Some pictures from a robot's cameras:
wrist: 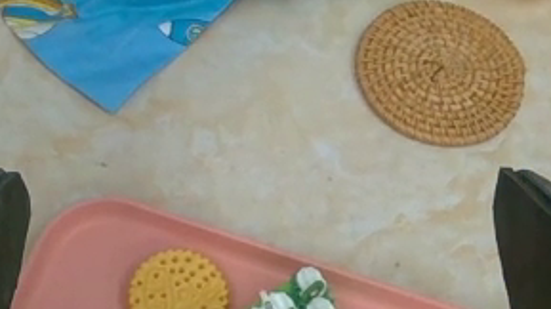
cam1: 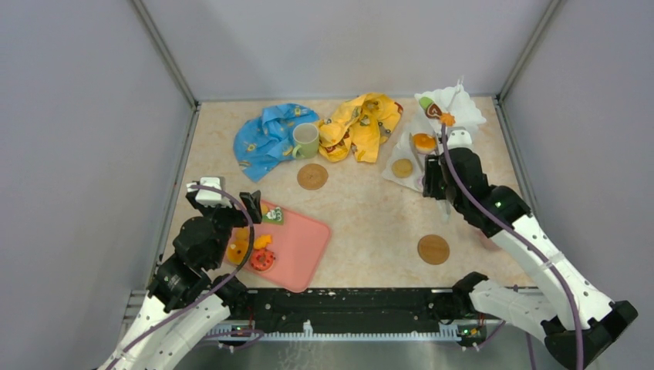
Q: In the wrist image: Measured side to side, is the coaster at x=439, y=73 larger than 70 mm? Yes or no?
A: yes
